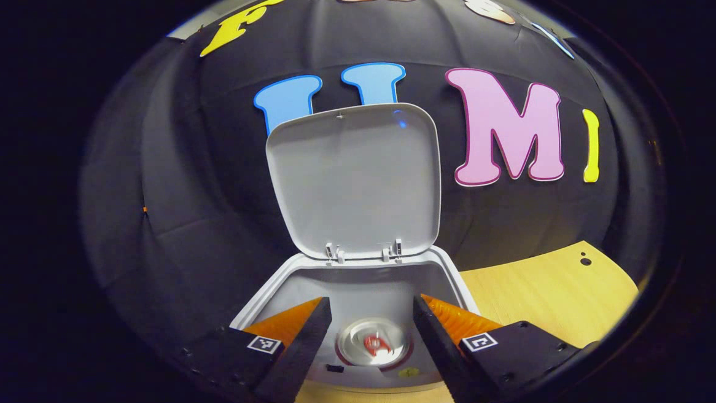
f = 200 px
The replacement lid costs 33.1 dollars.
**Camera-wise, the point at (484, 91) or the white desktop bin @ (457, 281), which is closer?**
white desktop bin @ (457, 281)

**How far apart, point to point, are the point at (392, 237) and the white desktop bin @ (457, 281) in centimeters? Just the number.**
10.3

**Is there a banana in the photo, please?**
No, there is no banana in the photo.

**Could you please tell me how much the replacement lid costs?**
The replacement lid costs 33.1 dollars.

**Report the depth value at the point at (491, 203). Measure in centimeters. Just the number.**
39.7

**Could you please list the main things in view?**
Bin, can, gripper jaws, letters, dark cloth, wooden surface

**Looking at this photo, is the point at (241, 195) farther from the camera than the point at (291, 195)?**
Yes.

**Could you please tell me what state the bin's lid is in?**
Open

